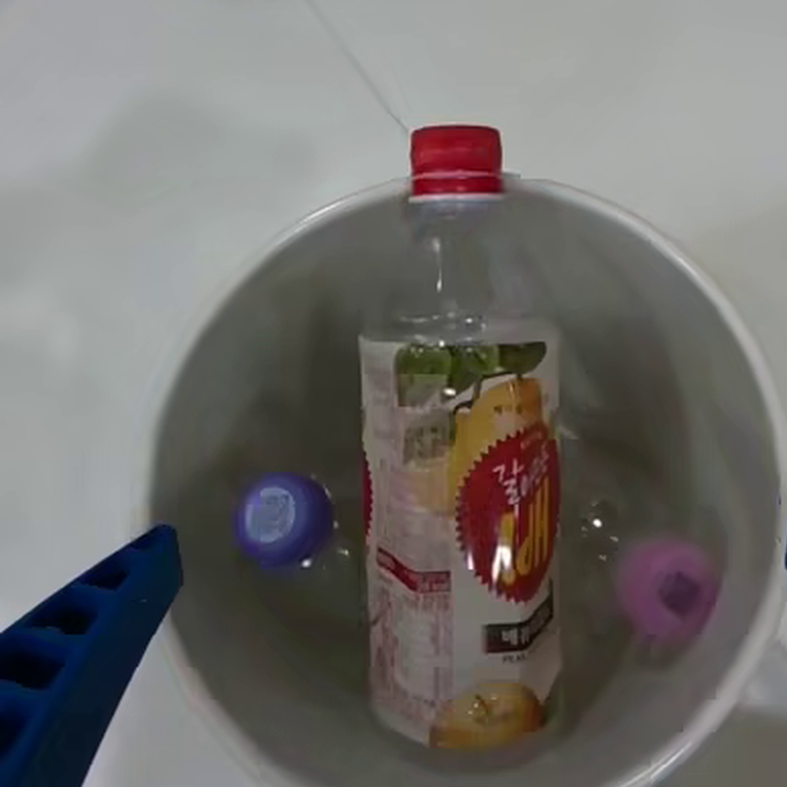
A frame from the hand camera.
If one were laid flat on top of the other, which could end up completely hidden from above, the red cap at [438, 157] or the bottle at [458, 379]? Answer: The red cap
A slot cut to match the width of the bottle at [458, 379] is used for the red cap at [438, 157]. Is the slot too wide or too narrow for it? Answer: Too wide
